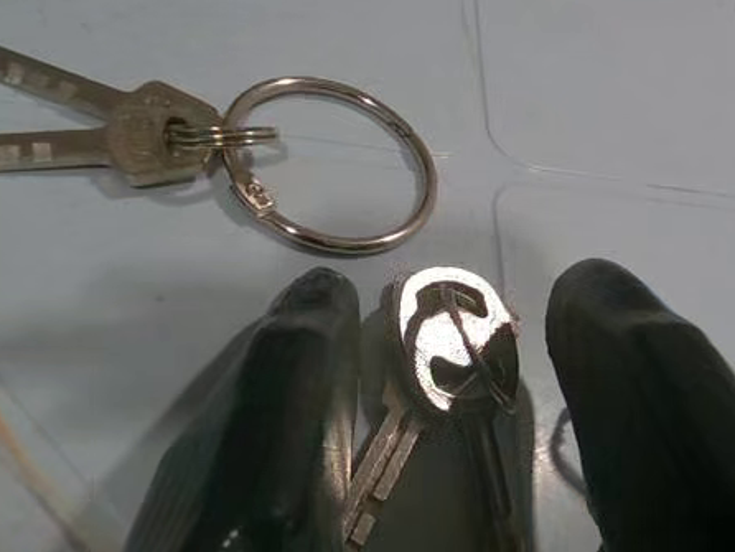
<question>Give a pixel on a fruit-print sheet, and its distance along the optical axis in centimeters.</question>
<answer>Not in frame</answer>
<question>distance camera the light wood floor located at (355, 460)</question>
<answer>Not found</answer>
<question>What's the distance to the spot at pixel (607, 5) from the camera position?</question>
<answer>20.2cm</answer>
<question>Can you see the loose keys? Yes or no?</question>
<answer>Yes</answer>
